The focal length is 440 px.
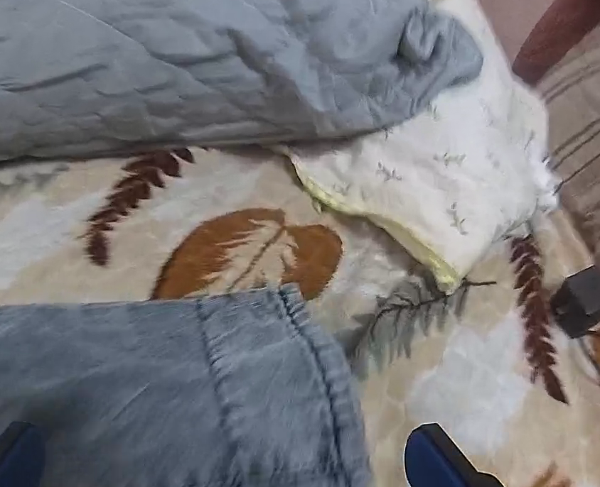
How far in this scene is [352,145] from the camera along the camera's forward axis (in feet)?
1.293

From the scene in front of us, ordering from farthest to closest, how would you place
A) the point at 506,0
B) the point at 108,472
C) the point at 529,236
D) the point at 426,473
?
the point at 506,0
the point at 529,236
the point at 108,472
the point at 426,473

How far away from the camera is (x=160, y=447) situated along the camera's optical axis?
17.6cm

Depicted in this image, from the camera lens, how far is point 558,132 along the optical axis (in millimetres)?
476

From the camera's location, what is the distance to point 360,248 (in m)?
0.353

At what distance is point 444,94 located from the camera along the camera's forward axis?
1.215 ft

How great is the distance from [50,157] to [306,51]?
0.247 metres

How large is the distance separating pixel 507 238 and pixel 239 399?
0.333m

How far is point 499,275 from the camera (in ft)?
1.203

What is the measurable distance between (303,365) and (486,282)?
8.58 inches

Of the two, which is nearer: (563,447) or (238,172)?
(563,447)

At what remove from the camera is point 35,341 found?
21.6cm

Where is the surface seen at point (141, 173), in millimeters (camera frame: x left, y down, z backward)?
(138, -65, -366)

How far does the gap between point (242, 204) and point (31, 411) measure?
23.9cm

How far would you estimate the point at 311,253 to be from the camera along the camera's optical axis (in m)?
0.343

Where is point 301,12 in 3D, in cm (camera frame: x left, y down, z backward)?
(-0.9, -19.1, -32.6)

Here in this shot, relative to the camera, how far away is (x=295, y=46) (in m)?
0.331

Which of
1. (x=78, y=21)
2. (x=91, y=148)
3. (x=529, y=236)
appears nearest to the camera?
(x=78, y=21)

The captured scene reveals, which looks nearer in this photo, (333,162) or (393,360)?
(393,360)

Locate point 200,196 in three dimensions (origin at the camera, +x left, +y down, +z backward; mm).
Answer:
(83, -41, -362)

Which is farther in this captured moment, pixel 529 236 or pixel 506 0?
pixel 506 0

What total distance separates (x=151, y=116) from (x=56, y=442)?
0.884 feet

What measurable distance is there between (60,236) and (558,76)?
619 mm
